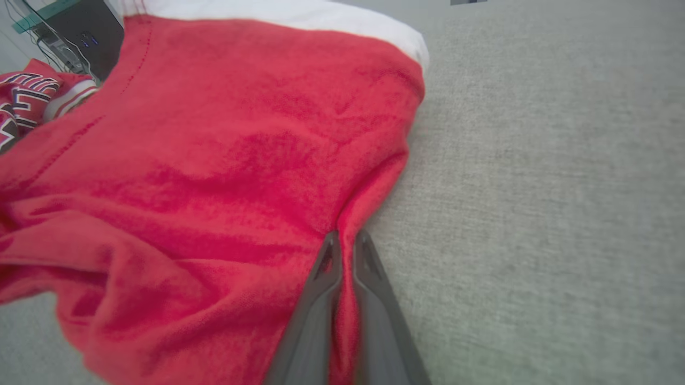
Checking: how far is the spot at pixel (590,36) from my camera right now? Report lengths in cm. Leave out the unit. 15.1
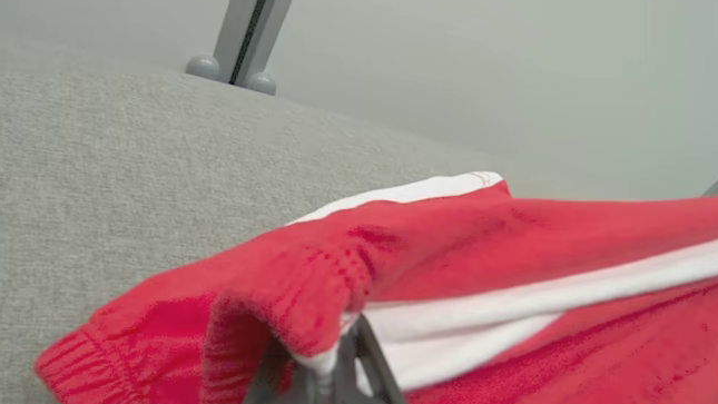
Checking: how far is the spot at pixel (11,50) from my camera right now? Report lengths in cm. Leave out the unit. 28.7
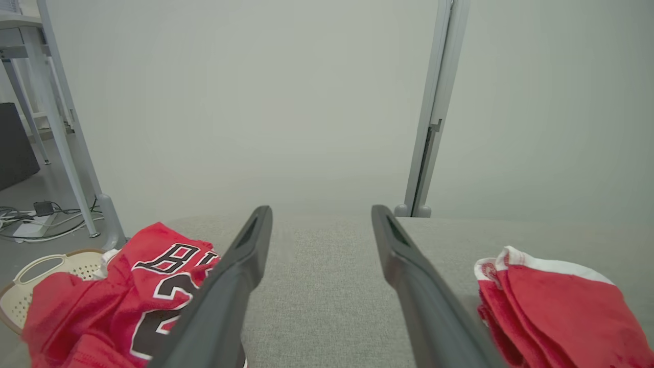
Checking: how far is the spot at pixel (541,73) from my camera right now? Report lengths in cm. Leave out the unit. 62.6
